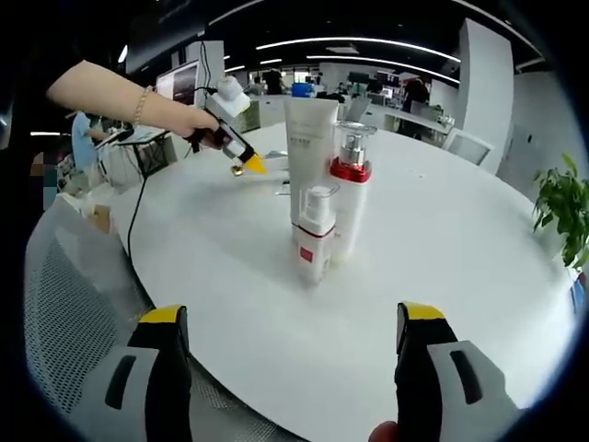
What depth would a depth sensor at the camera report for the bottle at column 316, row 226?
A) 6 inches B) 3 inches
-> A) 6 inches
Estimate the real-world distance between the bottle at column 316, row 226 and the white tube at column 311, row 117.
A) 16 inches B) 31 inches C) 8 inches D) 4 inches
-> D) 4 inches
